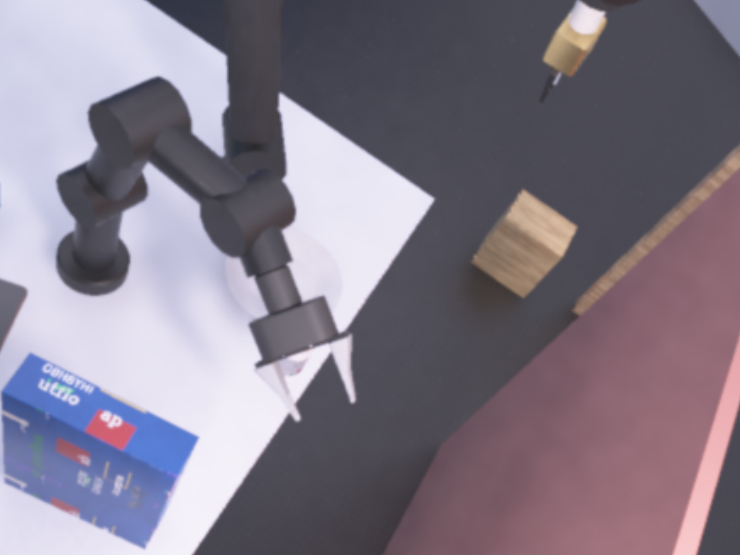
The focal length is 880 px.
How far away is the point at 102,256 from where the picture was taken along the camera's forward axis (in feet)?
4.04

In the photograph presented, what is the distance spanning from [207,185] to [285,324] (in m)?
0.18

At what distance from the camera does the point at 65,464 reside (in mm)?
974

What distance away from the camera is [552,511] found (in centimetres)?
107.7

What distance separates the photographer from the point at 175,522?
1141 mm

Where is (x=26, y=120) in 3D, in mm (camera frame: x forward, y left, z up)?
(1400, 524, 235)

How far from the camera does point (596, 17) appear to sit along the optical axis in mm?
1182

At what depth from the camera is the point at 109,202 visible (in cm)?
111.9

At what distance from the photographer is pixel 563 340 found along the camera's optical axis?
1639 millimetres

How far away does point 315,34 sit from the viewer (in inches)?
109.53

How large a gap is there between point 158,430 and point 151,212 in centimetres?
55.2

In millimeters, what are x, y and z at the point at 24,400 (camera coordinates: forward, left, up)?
(884, 344, -124)
